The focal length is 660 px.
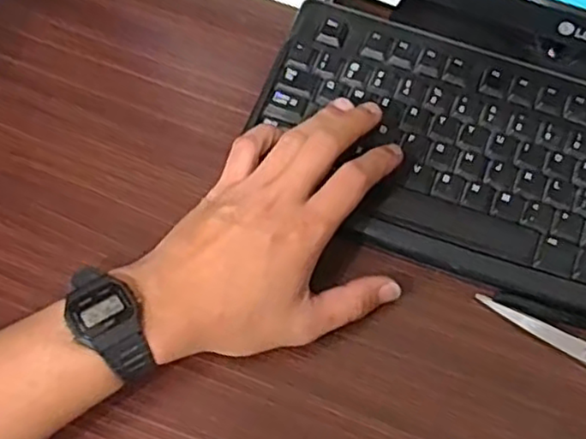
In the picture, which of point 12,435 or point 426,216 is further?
point 426,216

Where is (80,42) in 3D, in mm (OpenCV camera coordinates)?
(-146, -122, 487)

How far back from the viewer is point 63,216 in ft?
1.401

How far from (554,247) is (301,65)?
19.9cm

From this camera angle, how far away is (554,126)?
41.4 cm

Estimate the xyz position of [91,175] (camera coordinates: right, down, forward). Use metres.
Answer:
(-0.128, -0.027, 0.442)

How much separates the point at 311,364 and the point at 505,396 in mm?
111

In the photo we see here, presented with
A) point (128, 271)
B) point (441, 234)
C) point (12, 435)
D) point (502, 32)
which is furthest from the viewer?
point (502, 32)

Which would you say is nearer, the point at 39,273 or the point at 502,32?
the point at 39,273

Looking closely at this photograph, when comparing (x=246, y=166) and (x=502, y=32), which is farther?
(x=502, y=32)

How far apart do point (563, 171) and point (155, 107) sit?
10.78 inches

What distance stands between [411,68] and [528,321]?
18.1cm

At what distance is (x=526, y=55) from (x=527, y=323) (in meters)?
0.203

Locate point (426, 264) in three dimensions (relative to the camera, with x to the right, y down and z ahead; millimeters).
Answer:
(83, 29, 400)

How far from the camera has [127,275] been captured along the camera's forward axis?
35.3cm

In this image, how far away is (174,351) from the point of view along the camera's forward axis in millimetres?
347

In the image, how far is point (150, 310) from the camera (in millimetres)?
336

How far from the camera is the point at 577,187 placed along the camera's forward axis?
1.305 ft

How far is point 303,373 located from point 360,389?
0.033m

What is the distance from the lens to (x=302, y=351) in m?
0.376

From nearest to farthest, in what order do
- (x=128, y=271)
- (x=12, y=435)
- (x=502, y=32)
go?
(x=12, y=435) → (x=128, y=271) → (x=502, y=32)

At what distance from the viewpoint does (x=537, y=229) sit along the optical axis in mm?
388

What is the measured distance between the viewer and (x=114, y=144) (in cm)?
45.5
